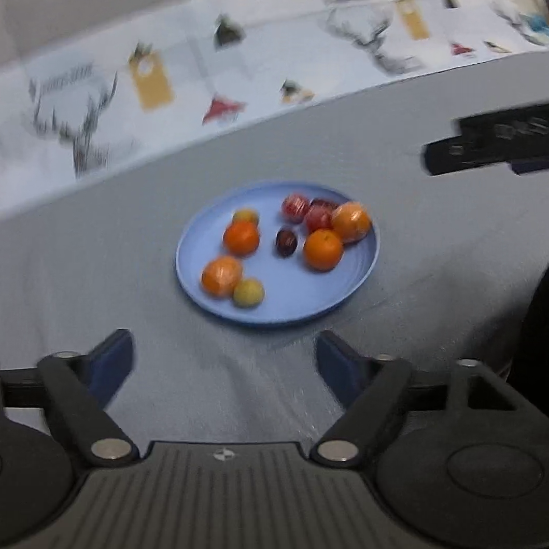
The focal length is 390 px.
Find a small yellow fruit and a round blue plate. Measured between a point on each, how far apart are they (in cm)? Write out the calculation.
Small yellow fruit: at (249, 292), depth ~ 33.8 cm
Round blue plate: at (291, 311), depth ~ 33.2 cm
Gap across the image ~ 4.0 cm
Depth gap = 33.8 - 33.2 = 0.6 cm
Total distance = sqrt(gap across the image**2 + depth gap**2) = sqrt(4.0**2 + 0.6**2) = 4.0 cm
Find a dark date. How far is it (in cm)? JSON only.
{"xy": [285, 241], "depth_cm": 37.8}
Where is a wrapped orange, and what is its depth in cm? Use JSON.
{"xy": [221, 275], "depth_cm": 35.0}
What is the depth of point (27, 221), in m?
0.546
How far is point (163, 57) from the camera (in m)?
0.656
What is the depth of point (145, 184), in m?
0.550
